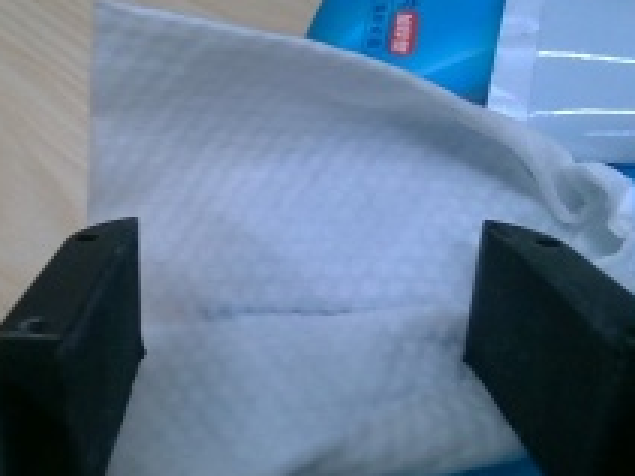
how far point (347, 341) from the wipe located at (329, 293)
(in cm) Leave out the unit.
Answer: 0.9
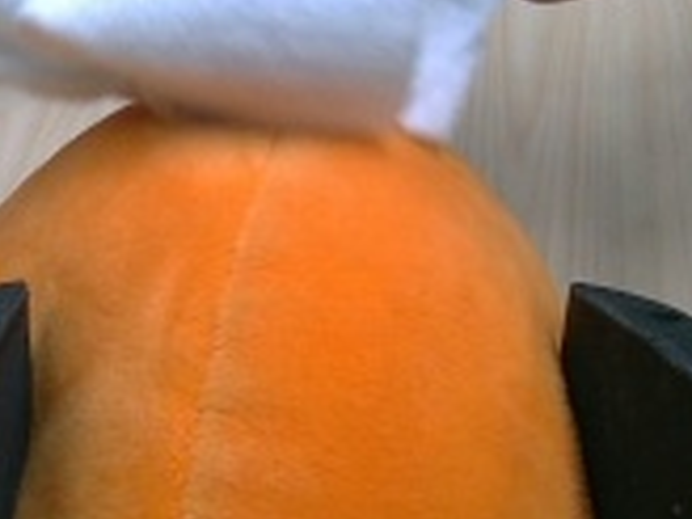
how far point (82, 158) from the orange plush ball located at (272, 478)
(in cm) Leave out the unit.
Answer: 4.5
